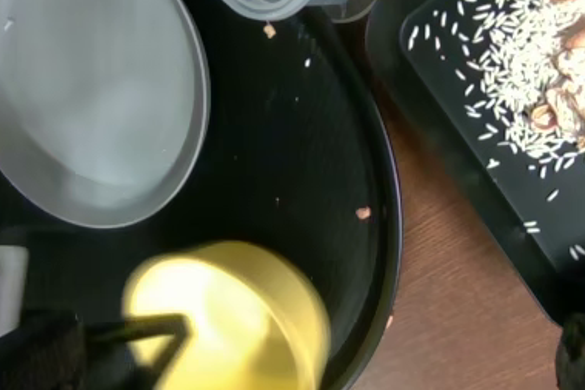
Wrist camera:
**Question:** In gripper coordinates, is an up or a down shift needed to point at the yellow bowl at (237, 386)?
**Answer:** down

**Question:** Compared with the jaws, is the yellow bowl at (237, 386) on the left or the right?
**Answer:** left

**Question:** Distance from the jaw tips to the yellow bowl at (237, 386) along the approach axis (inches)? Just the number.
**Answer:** 6.2

